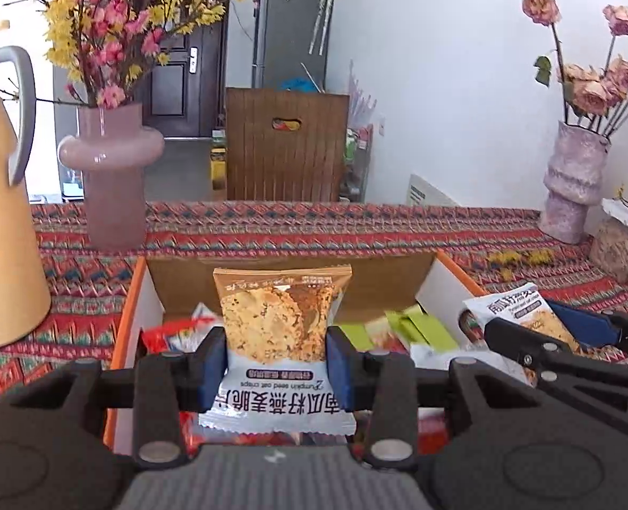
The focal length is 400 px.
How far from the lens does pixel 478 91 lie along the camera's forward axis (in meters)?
1.19

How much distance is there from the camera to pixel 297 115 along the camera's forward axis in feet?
3.93

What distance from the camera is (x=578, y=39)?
72.8 centimetres

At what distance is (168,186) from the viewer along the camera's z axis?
2977 mm

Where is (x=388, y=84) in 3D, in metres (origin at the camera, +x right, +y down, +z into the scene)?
(0.396, -0.865, 1.876)

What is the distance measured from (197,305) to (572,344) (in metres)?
0.34

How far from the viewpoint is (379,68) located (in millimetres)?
1958

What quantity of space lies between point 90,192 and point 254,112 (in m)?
0.80

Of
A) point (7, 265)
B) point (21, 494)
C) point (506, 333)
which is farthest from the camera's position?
point (7, 265)

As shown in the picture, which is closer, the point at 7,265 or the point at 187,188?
the point at 7,265

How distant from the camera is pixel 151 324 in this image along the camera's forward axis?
1.102 ft

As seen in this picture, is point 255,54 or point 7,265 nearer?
point 7,265

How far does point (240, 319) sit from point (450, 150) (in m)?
1.43

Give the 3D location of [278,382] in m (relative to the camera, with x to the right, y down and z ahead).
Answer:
(-0.012, 0.046, 0.138)

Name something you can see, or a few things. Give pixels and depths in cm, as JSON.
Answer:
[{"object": "open cardboard snack box", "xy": [140, 303], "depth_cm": 31.7}, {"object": "pumpkin seed oat crisp packet", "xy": [280, 309], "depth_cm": 15.2}]

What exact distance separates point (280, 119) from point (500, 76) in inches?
28.78

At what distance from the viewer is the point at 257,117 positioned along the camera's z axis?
46.39 inches

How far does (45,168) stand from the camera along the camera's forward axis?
90.46 inches
